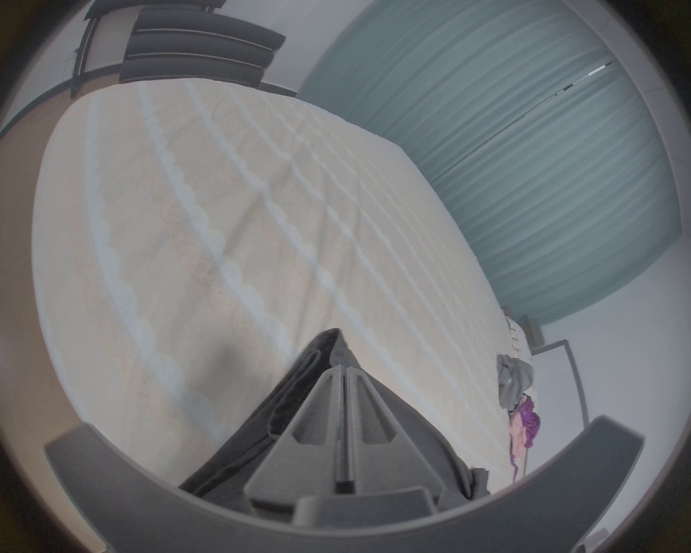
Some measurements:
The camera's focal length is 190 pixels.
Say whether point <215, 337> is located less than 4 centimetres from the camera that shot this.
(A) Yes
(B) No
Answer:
B
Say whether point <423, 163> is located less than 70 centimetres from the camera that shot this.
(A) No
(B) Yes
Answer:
A
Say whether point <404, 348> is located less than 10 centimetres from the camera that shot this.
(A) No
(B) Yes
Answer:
A
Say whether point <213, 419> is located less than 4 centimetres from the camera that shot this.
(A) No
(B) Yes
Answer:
A
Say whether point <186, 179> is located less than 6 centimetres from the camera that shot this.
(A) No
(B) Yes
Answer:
A
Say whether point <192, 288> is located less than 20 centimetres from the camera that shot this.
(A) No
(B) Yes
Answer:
B
